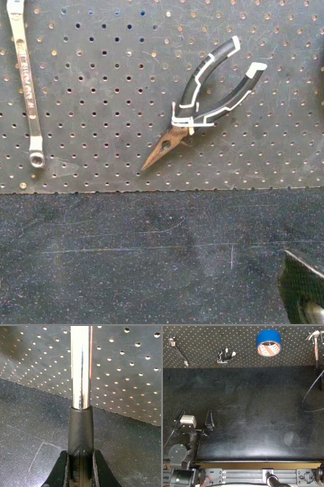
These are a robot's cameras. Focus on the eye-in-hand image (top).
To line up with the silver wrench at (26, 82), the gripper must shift left.
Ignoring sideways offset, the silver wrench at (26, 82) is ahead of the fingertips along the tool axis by 0.223 m.
